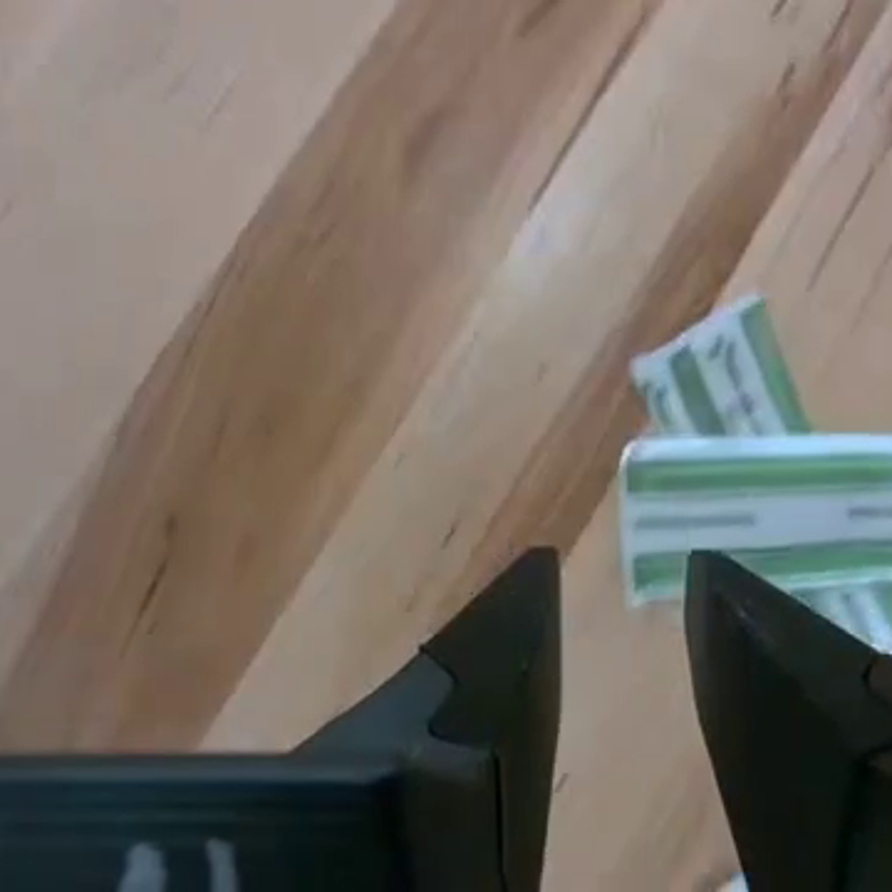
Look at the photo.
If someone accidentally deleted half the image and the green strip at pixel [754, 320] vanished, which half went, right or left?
right
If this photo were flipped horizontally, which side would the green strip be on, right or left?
left
